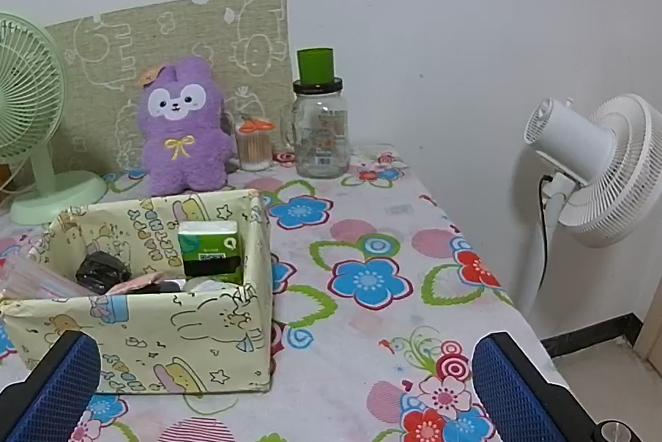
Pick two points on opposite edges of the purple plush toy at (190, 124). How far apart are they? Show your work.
Actual span ≈ 12.4 cm
Opposite edges: (140, 130), (220, 121)
Apparent span = √((220 − 140)² + (130 − 121)²) = 81 px
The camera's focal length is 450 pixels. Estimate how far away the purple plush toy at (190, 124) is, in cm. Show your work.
Depth = focal length × actual span ÷ apparent span = 450 × 12.4 ÷ 81 = 68.9 cm
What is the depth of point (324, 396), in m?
0.308
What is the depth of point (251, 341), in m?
0.290
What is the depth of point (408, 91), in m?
0.766
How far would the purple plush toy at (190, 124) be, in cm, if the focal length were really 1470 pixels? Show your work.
Depth = focal length × actual span ÷ apparent span = 1470 × 12.4 ÷ 81 = 225.0 cm
